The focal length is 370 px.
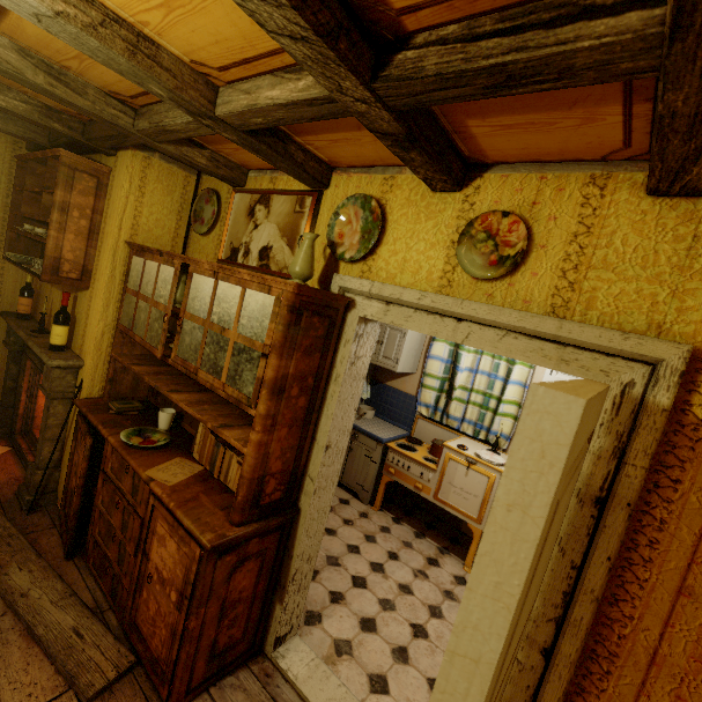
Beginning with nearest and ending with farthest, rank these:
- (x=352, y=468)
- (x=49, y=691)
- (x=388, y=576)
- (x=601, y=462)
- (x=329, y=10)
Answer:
(x=329, y=10), (x=601, y=462), (x=49, y=691), (x=388, y=576), (x=352, y=468)

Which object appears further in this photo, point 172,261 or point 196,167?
point 196,167

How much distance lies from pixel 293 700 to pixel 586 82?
2945 millimetres

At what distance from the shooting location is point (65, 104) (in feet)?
6.25

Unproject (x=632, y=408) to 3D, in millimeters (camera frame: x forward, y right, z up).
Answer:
(1286, 965, -198)

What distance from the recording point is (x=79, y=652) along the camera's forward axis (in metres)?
1.96

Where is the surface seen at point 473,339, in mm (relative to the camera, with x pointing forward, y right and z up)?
(1618, 533, 52)

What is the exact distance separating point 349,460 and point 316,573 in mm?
1494

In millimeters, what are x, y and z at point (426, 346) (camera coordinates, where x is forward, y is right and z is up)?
(4624, 934, 61)

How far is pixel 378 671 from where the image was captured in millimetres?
2352

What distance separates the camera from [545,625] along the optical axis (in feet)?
4.62

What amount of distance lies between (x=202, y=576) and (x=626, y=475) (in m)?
1.81

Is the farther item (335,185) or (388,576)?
(388,576)

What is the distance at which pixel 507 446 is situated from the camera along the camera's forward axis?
4.01m

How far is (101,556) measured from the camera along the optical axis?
8.00 feet

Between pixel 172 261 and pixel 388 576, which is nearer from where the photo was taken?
pixel 172 261

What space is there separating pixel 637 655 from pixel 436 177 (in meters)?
1.92

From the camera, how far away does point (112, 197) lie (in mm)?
2723

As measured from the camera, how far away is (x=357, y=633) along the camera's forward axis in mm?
2581

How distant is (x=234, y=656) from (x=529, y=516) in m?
2.34

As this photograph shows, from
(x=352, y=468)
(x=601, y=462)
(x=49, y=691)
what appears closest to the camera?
(x=601, y=462)

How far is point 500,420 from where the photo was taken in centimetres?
396

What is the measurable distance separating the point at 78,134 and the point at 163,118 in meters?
1.21
